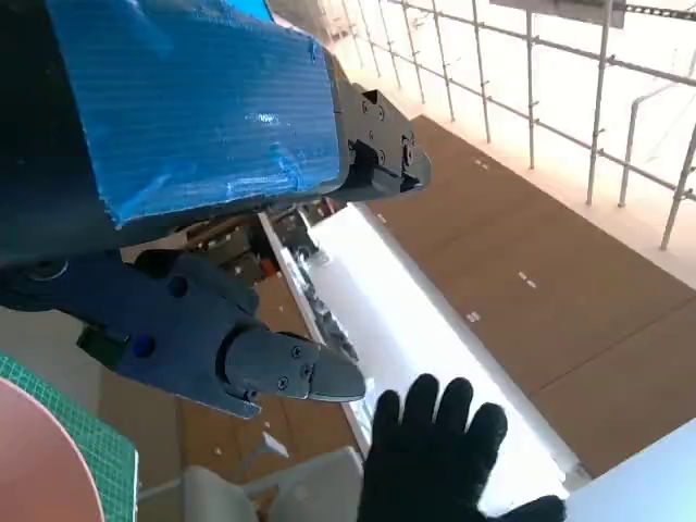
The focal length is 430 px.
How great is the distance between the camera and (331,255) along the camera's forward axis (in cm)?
328.8

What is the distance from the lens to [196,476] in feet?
4.118

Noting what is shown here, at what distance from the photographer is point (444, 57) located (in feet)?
12.717

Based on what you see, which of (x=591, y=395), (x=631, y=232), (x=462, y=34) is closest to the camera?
(x=591, y=395)

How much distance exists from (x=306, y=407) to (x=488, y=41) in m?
3.169

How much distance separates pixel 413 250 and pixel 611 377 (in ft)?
4.142

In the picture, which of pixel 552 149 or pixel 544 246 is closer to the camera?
pixel 544 246

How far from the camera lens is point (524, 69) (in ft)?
10.601

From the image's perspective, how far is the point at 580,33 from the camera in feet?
8.892

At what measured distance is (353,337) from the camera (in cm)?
270.4

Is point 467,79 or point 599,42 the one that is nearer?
point 599,42

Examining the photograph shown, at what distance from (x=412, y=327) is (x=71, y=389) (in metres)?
1.779

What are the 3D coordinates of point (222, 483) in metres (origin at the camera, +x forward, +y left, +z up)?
(1.357, 0.398, -0.705)

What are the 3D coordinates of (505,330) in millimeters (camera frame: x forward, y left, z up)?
(2083, -776, -325)

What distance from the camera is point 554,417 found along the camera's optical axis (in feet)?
5.697

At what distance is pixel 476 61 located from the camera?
3617 mm

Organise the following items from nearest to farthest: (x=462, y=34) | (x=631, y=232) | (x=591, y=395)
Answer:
(x=591, y=395) < (x=631, y=232) < (x=462, y=34)

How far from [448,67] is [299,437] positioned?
3.521 m

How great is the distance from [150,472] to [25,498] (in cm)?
177.1

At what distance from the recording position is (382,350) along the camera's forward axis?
258.0 cm

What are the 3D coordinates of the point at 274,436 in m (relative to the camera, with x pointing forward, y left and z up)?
(2.021, 0.343, -0.822)

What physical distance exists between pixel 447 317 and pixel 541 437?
76.7 cm
